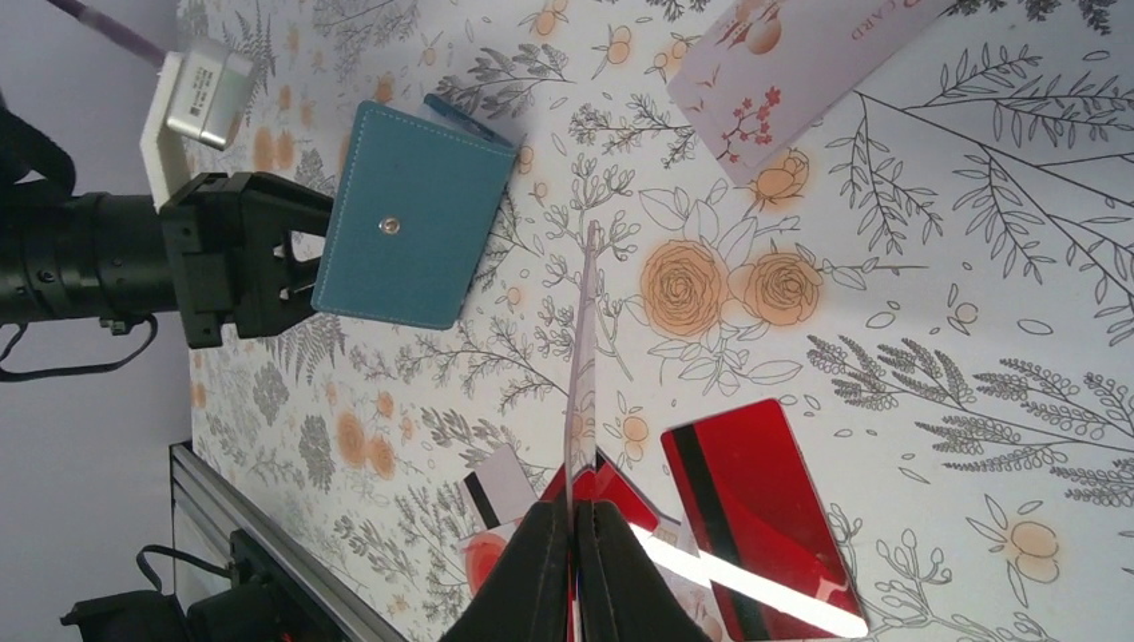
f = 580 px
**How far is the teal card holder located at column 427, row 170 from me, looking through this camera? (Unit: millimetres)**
263 millimetres

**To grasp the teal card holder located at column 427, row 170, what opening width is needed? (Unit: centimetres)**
7.2 centimetres

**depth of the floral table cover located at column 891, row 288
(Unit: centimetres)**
18.3 centimetres

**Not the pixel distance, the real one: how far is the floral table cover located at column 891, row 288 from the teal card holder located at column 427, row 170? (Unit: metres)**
0.196 metres

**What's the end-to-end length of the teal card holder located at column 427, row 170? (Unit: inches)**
4.8 inches

